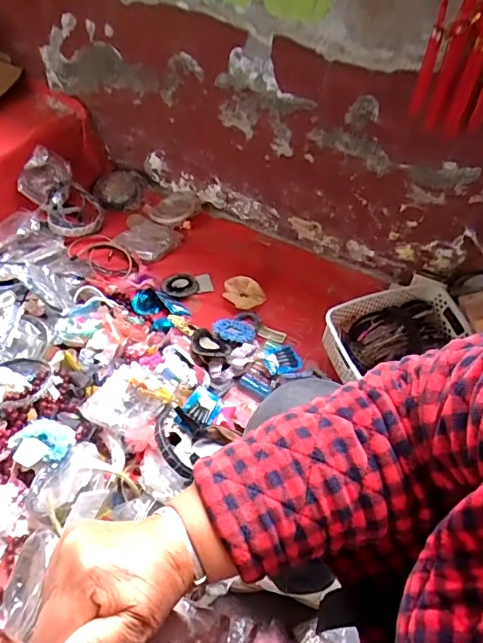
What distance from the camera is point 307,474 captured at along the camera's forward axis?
0.313 meters

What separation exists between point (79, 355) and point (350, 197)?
771 mm

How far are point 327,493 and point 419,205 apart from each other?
96.6cm

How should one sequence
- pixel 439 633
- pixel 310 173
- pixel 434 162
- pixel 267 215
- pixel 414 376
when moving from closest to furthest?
1. pixel 439 633
2. pixel 414 376
3. pixel 434 162
4. pixel 310 173
5. pixel 267 215

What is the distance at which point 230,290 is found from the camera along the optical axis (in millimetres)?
1230

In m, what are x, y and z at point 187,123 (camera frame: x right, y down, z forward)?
(-0.160, -0.582, 1.409)

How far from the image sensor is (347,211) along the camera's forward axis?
1.258 meters

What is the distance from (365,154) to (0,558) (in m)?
1.095

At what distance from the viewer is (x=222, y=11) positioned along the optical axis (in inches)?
45.01

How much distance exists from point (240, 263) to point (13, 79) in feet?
3.538

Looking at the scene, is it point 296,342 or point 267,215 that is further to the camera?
point 267,215

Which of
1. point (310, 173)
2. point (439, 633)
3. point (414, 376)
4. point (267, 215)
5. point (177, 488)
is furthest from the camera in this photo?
point (267, 215)

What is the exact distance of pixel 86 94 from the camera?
1.577 metres

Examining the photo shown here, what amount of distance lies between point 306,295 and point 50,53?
1164mm

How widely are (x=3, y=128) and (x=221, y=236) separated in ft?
2.740

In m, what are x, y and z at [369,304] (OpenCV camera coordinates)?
(0.282, -0.035, 1.042)

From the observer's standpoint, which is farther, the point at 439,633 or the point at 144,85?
the point at 144,85

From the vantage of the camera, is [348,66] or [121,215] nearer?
[348,66]

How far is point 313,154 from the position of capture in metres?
1.209

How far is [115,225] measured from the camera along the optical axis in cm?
146.3

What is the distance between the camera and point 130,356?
3.264ft

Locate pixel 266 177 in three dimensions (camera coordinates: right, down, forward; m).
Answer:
(0.071, -0.400, 1.333)

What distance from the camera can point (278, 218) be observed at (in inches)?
54.77
